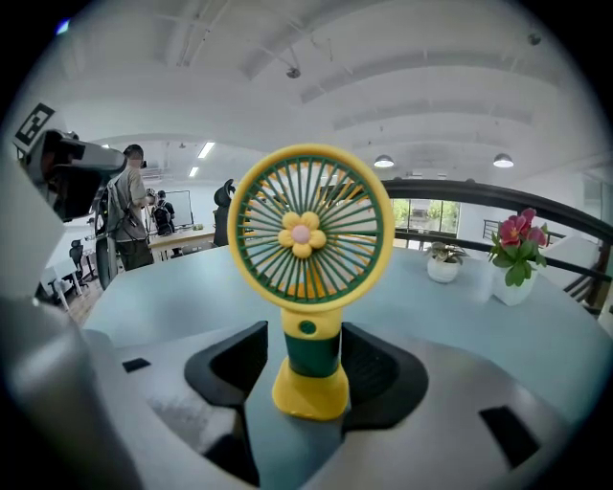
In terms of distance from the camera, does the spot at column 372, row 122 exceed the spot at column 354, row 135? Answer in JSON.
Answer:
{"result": false}
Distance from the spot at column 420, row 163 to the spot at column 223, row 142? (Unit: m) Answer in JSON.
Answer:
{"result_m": 5.74}
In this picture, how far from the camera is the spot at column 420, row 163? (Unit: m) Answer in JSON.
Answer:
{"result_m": 3.78}
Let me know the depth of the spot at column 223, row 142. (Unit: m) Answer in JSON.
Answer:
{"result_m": 1.65}
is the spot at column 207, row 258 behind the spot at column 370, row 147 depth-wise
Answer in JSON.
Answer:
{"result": false}
